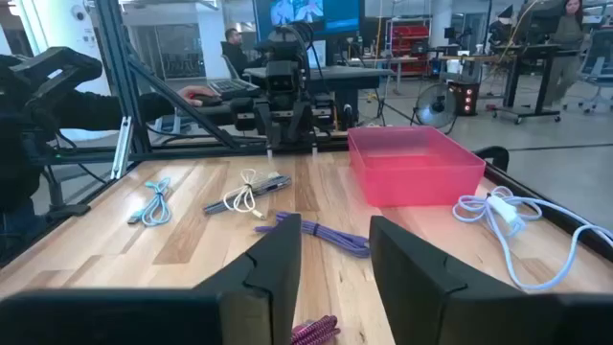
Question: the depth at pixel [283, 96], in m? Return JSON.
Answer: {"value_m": 0.57}

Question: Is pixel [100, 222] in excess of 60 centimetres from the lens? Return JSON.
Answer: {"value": false}

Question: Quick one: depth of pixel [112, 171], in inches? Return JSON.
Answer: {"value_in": 25}

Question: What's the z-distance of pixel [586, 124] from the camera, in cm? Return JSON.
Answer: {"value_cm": 438}

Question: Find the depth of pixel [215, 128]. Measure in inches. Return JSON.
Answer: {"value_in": 28}

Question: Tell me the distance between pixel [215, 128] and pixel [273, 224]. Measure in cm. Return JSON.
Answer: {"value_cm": 36}

